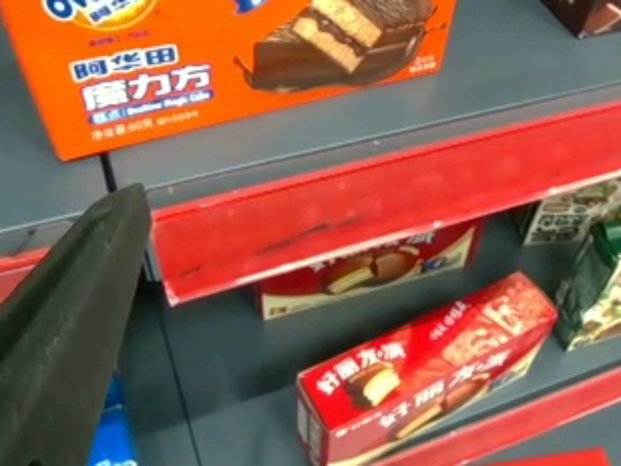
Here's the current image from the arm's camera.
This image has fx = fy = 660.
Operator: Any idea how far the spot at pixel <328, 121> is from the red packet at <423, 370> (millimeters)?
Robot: 304 mm.
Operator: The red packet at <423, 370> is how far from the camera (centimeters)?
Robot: 52.2 cm.
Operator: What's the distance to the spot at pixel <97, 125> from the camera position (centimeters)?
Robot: 25.2 cm.
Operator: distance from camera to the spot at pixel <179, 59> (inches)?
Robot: 9.7 in.
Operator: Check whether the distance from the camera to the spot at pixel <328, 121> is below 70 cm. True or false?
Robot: True.
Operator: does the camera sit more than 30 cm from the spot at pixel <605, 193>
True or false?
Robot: True.
